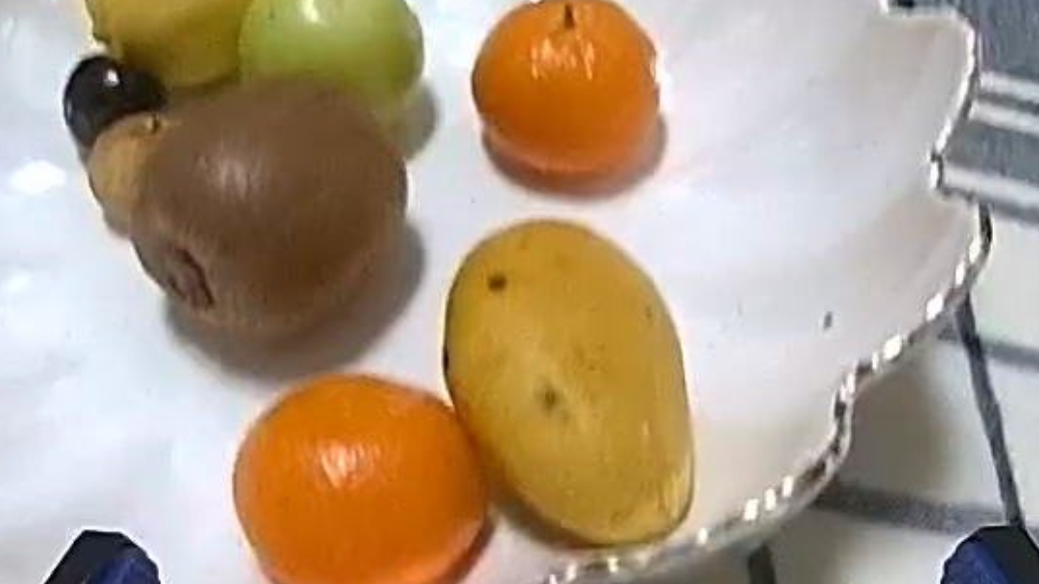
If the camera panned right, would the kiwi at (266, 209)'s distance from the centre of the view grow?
yes

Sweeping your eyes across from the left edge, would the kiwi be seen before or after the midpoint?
before

